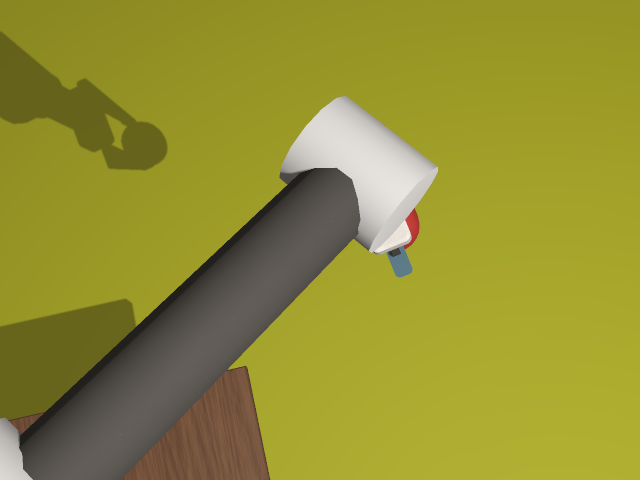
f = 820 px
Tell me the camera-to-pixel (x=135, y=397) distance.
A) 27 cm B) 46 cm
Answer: B
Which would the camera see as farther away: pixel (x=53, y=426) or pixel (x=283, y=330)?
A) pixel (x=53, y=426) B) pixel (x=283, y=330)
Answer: B
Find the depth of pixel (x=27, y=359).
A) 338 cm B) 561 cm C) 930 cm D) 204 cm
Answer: D
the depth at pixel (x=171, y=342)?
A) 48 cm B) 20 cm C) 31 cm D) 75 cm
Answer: A
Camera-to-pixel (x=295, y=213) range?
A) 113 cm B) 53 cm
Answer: B
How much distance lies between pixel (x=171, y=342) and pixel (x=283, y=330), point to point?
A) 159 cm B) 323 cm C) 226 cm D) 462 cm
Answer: A
